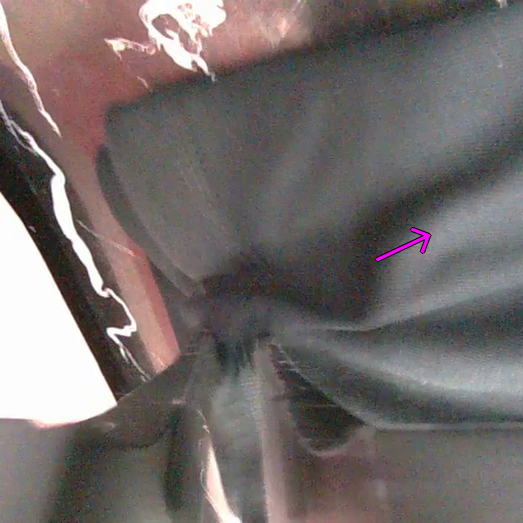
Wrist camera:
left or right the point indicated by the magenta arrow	right
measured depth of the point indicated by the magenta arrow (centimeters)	11.3
